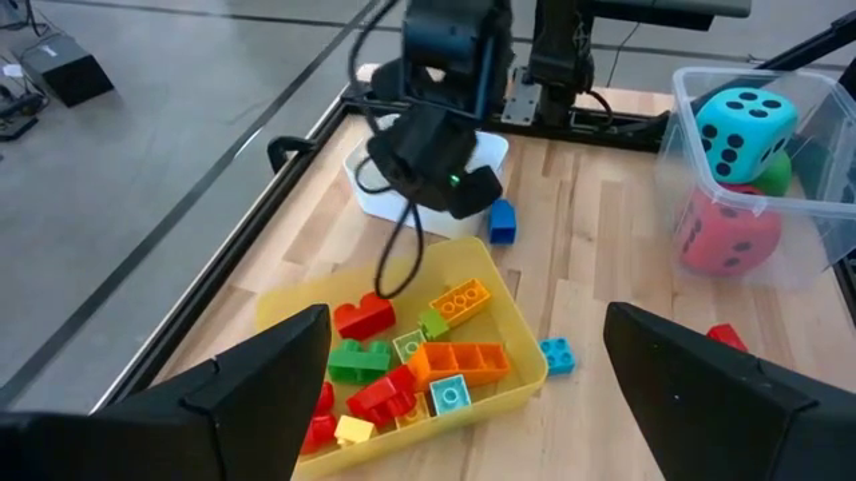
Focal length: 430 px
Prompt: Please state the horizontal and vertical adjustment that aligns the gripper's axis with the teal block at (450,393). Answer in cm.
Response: 0.6 right / 21.1 down

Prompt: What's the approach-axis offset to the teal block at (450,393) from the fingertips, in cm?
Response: 23.2

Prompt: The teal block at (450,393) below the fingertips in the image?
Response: yes

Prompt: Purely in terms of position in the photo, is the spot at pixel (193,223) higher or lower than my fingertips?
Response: higher

